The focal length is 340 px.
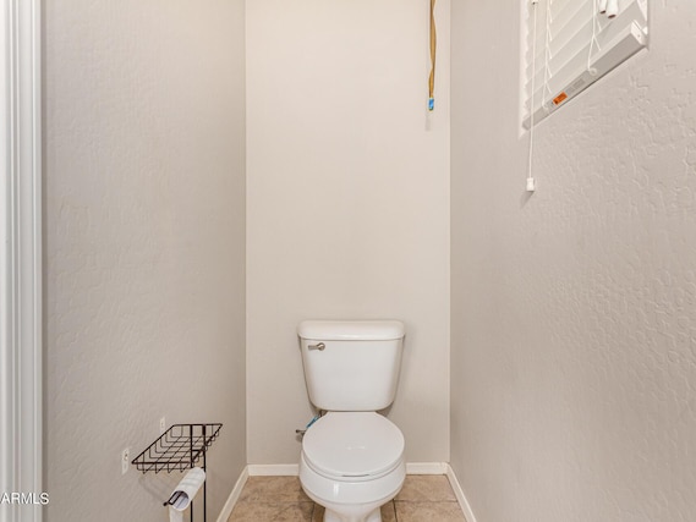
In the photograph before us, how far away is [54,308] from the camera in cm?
62

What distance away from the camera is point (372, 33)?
5.31 ft

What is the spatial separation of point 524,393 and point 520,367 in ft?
0.22

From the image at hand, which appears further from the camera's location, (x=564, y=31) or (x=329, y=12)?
(x=329, y=12)

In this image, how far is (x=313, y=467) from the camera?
1068 mm

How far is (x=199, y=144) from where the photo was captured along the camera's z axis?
1.18m

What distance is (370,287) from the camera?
5.38 feet

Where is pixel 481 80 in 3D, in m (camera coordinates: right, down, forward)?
(0.50, -0.67, 1.27)

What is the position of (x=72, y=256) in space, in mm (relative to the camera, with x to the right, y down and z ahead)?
(-524, -9, 667)

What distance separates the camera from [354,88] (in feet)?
5.34

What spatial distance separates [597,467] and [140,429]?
1.01 metres

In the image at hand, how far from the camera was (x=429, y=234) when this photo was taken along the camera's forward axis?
1637 millimetres

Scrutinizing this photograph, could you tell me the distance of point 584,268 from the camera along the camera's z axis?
72cm

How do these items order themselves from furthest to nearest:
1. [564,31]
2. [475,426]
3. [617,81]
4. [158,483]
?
[475,426] > [158,483] > [564,31] > [617,81]

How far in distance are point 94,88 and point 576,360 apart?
3.83 ft

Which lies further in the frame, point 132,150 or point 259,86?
point 259,86

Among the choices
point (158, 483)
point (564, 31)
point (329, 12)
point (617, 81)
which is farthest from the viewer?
point (329, 12)

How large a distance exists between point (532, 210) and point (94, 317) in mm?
1067

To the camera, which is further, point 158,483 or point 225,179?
point 225,179

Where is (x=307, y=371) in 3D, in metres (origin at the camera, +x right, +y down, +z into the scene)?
(-0.17, 0.48, 1.51)

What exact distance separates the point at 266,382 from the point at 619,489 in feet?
4.51

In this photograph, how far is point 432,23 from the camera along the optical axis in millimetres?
1545

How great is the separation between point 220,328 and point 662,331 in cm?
129
